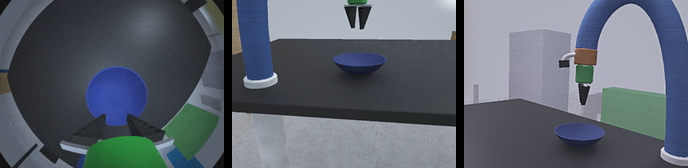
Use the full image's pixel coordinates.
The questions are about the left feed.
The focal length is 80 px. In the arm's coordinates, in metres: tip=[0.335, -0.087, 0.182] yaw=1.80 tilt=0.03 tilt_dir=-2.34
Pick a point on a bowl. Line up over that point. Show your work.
Bowl: pixel (116, 95)
Spot straight below the gripper: (114, 96)
Error right in the image ≈ 0.007 m
Error up in the image ≈ 0.005 m
Image right, in the arm's axes = (cos(yaw), sin(yaw)) = (cos(1.80), sin(1.80)) = (-0.227, 0.974)
Image up, in the arm's axes = (-sin(yaw), cos(yaw)) = (-0.974, -0.227)
Move = error right × image right + error up × image up = 0.007 × (-0.227, 0.974) + 0.005 × (-0.974, -0.227) = (-0.006, 0.006) m
Goal = tip + move = (0.335, -0.087) + (-0.006, 0.006) = (0.329, -0.081) m
Distance to move = √((-0.006)² + 0.006²) = 0.008 m
Lined up to begin with (within 0.02 m)? 0.008 < 0.02, so yes
